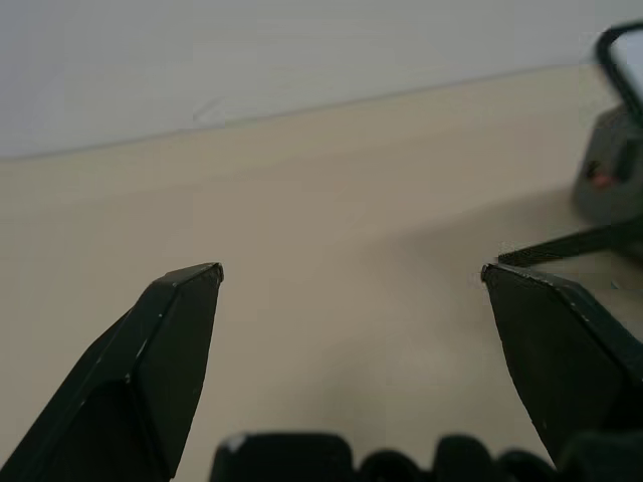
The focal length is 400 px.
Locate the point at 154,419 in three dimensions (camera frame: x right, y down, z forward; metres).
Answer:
(-0.027, 0.028, 0.063)

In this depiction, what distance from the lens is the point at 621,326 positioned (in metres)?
0.066

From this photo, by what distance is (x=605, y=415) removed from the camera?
6.2 cm

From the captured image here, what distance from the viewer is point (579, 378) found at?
0.220 ft

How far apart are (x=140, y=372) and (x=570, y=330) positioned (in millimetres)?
72

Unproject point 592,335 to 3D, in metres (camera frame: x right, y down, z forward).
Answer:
(0.045, 0.016, 0.065)

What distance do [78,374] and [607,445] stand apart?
7.4cm

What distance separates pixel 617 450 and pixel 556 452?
2.7 centimetres

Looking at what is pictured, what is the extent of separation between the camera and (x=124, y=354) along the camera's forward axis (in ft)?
0.198

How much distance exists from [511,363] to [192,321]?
0.070 m

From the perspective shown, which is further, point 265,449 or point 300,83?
point 300,83

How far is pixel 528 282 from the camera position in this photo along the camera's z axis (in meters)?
0.083

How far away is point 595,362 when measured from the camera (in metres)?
0.064

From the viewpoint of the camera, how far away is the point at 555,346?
7.3 cm

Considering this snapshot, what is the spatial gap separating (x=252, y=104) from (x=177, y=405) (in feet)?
1.544

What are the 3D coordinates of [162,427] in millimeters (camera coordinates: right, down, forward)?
(-26, 31, 65)

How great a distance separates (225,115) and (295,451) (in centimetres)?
49.6

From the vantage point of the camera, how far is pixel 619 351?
61mm

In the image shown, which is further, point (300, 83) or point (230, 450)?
point (300, 83)

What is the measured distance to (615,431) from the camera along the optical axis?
61 mm

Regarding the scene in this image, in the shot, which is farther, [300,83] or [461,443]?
[300,83]
